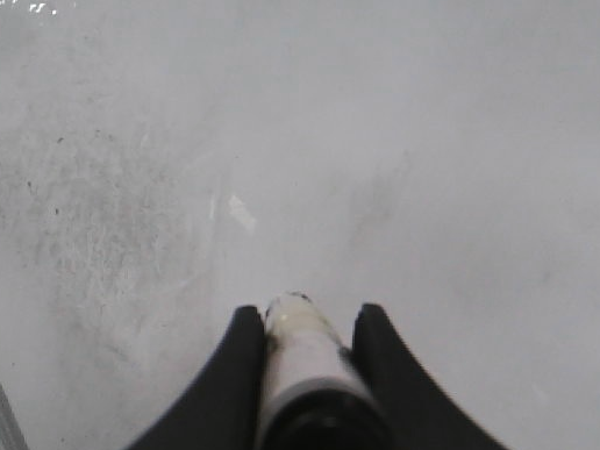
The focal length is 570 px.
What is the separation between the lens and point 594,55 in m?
0.215

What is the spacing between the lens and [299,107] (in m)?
0.251

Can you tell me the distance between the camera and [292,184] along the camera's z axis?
0.797ft

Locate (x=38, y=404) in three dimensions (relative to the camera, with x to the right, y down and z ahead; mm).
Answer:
(-112, 77, 253)

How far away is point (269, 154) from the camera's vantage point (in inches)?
9.85

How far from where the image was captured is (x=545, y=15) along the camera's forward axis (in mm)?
225

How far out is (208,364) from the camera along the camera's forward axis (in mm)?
90

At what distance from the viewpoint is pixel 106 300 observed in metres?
0.257

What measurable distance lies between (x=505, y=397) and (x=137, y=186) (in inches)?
7.08

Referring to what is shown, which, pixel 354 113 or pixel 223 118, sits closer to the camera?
pixel 354 113

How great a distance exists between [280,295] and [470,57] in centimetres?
12.4

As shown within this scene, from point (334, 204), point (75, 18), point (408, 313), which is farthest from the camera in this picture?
point (75, 18)

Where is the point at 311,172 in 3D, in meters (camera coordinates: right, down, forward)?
(0.005, -0.022, 0.241)

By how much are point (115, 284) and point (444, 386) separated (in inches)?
5.79

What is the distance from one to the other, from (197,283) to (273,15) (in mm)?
132

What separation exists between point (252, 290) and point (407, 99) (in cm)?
10.2

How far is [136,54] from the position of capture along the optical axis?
292 millimetres

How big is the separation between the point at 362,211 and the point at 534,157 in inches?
2.67

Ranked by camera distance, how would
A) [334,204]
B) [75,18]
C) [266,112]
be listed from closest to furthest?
1. [334,204]
2. [266,112]
3. [75,18]

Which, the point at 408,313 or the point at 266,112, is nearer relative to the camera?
the point at 408,313

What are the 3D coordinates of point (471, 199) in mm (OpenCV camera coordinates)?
(65, -10, 216)

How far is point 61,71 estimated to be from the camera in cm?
30.7

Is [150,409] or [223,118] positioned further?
[223,118]
